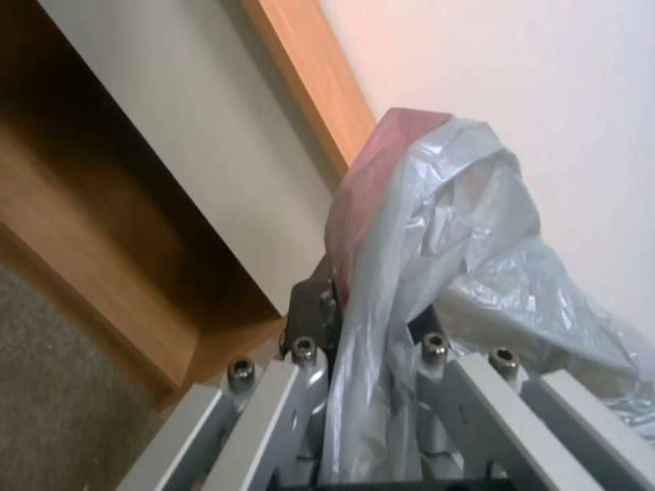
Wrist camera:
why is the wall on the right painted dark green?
the wall on the right isn't dark green, it's a pale whitish colour.

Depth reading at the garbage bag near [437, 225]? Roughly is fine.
0.12 metres

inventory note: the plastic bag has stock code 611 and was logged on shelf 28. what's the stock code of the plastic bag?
the plastic bag's stock code is 611.

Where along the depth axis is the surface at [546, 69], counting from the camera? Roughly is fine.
0.55 metres

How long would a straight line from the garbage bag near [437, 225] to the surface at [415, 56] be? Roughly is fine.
0.53 metres

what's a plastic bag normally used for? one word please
carrying

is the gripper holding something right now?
yes, it is

